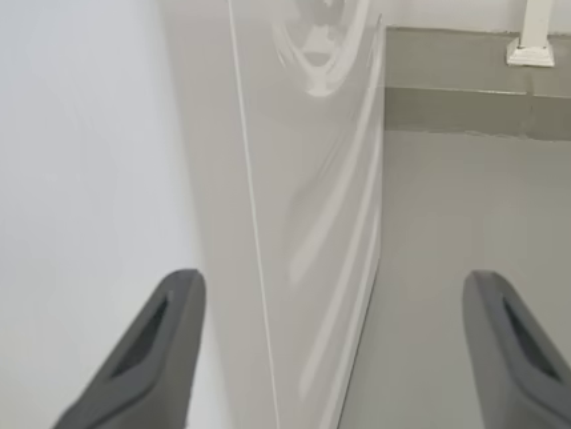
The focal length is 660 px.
**farther from camera: the spot at (31, 289) than the spot at (281, 215)?**
no

**Measure the straight-line distance from the spot at (322, 260) to the spot at (569, 421). I need it in meters. Use a full sentence.**
A straight line from the spot at (322, 260) to the spot at (569, 421) would be 0.338 m long.

**Estimate the true distance between the spot at (281, 215) and the spot at (45, 131). I need it in meters. Use a full sentence.**
The estimated distance from the spot at (45, 131) to the spot at (281, 215) is 0.128 m.

**How far away from the viewer does the spot at (322, 260) sit in meters? Use a full sentence.**
The range from the camera to the spot at (322, 260) is 0.409 m.

**The spot at (17, 409) is how far from the camera in meters? Use a full sentence.**
By my estimate, the spot at (17, 409) is 0.301 m from the camera.

